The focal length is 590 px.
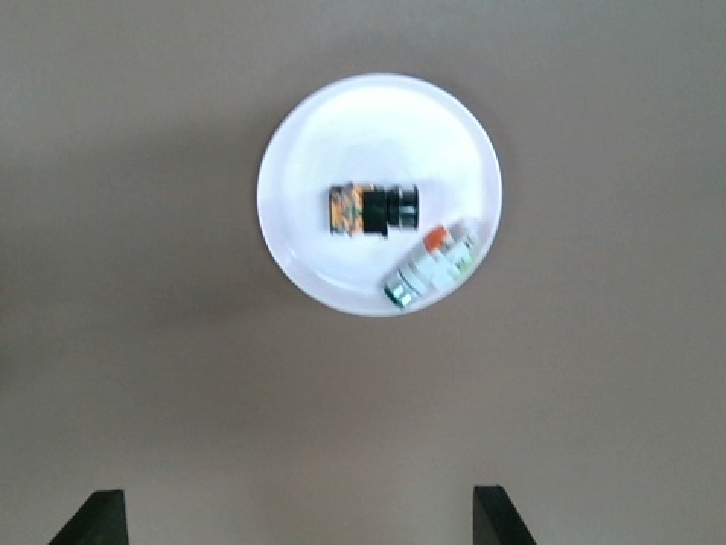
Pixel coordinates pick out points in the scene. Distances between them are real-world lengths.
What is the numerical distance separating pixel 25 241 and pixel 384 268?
0.293 m

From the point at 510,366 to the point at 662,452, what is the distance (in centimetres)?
18.1

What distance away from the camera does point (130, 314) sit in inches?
19.31

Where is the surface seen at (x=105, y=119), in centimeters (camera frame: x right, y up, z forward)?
(-19.3, 11.5, 43.5)

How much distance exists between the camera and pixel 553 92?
44.2 cm

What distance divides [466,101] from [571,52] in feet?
0.266

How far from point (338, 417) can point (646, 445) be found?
11.40 inches

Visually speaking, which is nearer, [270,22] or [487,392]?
[270,22]

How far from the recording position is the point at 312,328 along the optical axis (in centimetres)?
50.1

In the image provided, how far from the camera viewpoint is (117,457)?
540 mm

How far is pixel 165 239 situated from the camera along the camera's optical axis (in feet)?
1.540

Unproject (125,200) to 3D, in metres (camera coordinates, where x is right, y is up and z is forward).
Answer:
(-0.187, 0.057, 0.457)

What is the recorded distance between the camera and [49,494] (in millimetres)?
552

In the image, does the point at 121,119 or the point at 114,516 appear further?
the point at 121,119

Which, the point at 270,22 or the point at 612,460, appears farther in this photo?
the point at 612,460

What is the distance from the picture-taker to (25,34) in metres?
0.412

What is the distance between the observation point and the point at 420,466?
21.86 inches

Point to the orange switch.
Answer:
(369,206)
